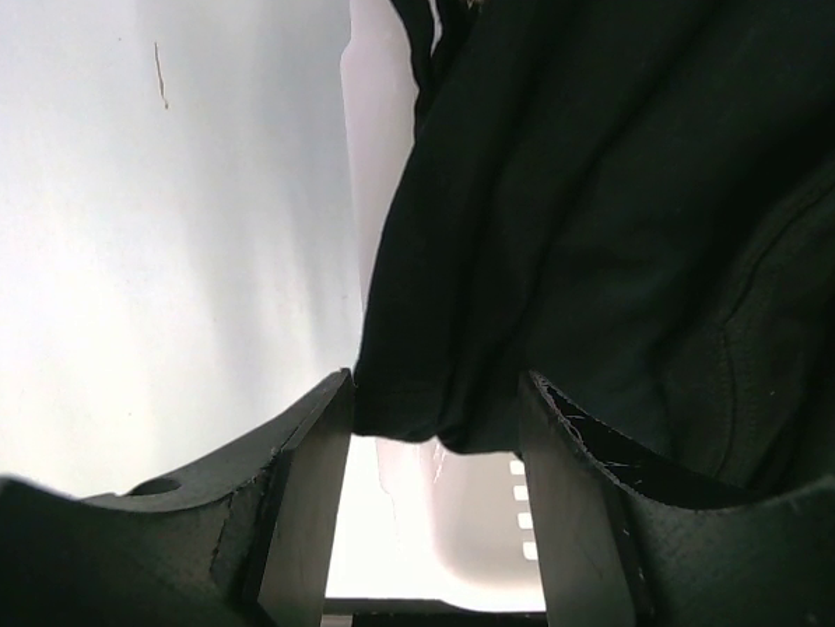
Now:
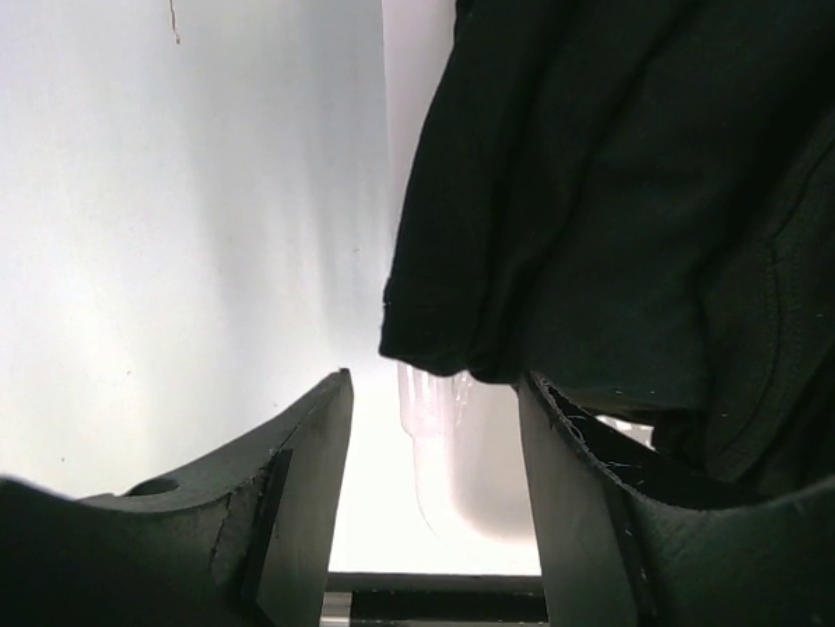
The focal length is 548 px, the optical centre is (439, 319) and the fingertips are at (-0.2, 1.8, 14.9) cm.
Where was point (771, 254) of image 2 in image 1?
[723, 337]
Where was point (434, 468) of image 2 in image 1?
[414, 524]
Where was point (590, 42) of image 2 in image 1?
[544, 141]
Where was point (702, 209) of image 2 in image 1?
[658, 292]
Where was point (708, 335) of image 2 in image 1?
[667, 408]
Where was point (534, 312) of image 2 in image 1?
[499, 390]
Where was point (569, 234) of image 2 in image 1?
[530, 318]
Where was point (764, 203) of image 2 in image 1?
[715, 290]
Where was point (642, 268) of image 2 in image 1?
[601, 347]
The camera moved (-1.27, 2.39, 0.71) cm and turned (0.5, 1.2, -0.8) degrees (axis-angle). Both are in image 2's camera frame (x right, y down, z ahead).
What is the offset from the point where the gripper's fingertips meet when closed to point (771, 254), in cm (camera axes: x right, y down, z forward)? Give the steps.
In image 1: (723, 337)
Lens distortion: small
With the camera's turn undone = (723, 337) rotated by (-0.5, -1.2, 0.8) degrees = (708, 345)
Parallax in y = 345 - 254 = 91 px
Pixels from centre = 345 - 319 = 26 px
Depth = (focal length · move down - pixels from centre · move ahead) / parallax = (548 · 2.39 - 26 · 0.71) / 91 = (1309.72 - 18.46) / 91 = 1291.26 / 91 = 14.2 cm
Right of the camera = (x - centre x) · depth / focal length = (771 - 439) · 14.2 / 548 = 8.6 cm
Down from the camera = (y - centre y) · depth / focal length = (254 - 319) · 14.2 / 548 = -1.7 cm
Offset = (right, down, depth) - fingertips = (8.6, -1.7, 14.2) - (-0.2, 1.8, 14.9) = (8.8, -3.5, -0.7) cm
If I closed now, would that point be between the fingertips? no
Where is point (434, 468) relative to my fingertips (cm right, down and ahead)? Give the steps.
In image 1: (414, 524)
Lens distortion: small
With the camera's turn undone = (414, 524) rotated by (-0.5, -1.2, 0.8) degrees = (399, 529)
Parallax in y = 529 - 468 = 61 px
Pixels from centre = 529 - 319 = 210 px
Depth = (focal length · move down - pixels from centre · move ahead) / parallax = (548 · 2.39 - 210 · 0.71) / 61 = (1309.72 - 149.1) / 61 = 1160.62 / 61 = 19.0 cm
Right of the camera = (x - centre x) · depth / focal length = (434 - 439) · 19.0 / 548 = -0.2 cm
Down from the camera = (y - centre y) · depth / focal length = (468 - 319) · 19.0 / 548 = 5.2 cm
Offset = (right, down, depth) - fingertips = (-0.2, 5.2, 19.0) - (-0.2, 1.8, 14.9) = (0.0, 3.4, 4.1) cm
If I closed now, would that point be between the fingertips? no
